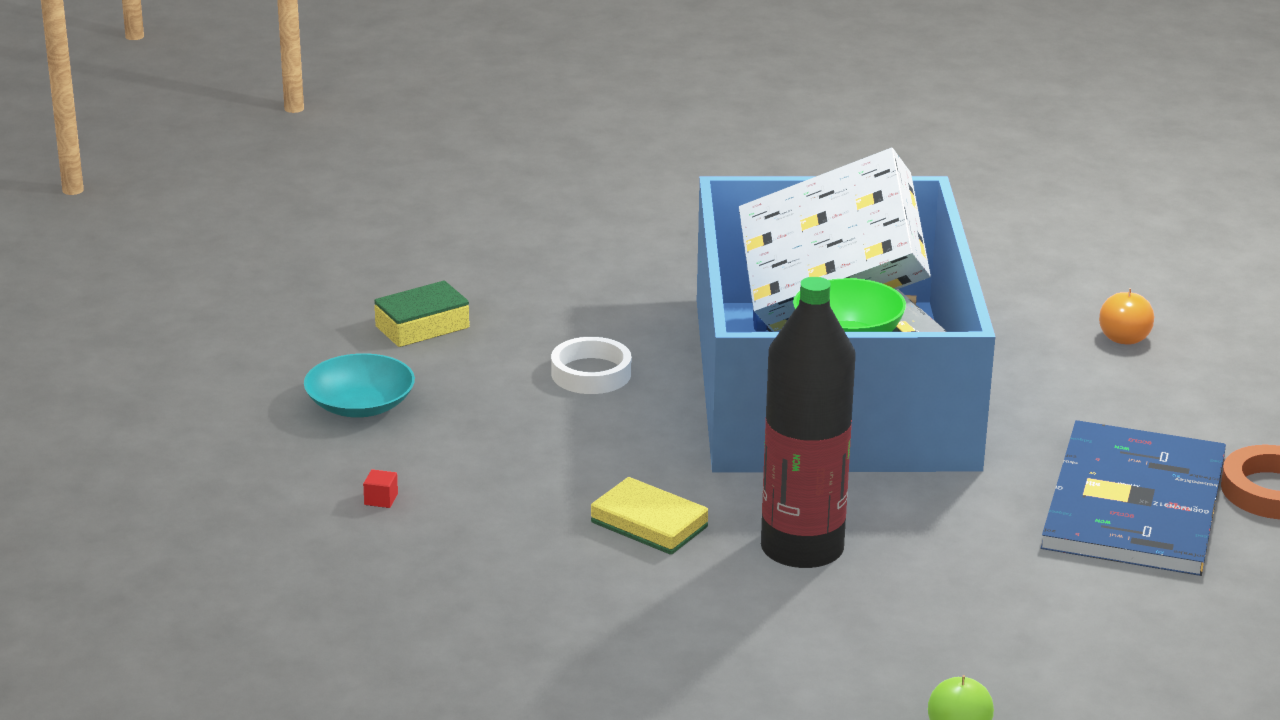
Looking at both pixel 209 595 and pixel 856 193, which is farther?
pixel 856 193

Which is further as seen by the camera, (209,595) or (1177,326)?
(1177,326)

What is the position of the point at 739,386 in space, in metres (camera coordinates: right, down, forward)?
(0.108, 0.029, 2.741)

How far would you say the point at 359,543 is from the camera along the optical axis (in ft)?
8.746

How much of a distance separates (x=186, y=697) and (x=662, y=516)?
54.1cm

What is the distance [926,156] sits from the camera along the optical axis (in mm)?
3517

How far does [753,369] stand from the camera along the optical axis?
2.731 meters

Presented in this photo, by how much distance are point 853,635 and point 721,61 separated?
1.465m

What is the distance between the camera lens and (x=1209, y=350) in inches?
119.90

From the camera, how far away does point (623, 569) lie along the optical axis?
8.624ft

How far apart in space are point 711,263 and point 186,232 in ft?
2.617

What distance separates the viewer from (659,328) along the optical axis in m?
3.079

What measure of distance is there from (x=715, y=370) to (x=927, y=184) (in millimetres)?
476

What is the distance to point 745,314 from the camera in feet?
10.191

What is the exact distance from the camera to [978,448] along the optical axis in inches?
109.73

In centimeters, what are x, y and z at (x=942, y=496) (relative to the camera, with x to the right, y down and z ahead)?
(32.9, 14.8, 275.7)

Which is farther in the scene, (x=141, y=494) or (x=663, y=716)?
(x=141, y=494)
